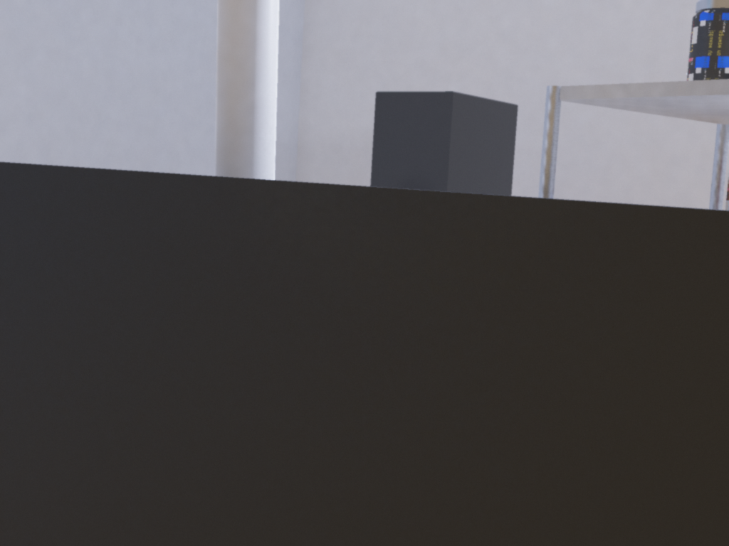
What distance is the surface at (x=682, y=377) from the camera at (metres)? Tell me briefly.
About 0.62 metres.
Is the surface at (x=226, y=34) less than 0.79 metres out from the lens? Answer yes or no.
No
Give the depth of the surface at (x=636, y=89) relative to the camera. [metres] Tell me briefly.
Looks like 1.12 metres.
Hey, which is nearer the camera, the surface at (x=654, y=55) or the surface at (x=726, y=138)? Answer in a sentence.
The closer one is the surface at (x=726, y=138).
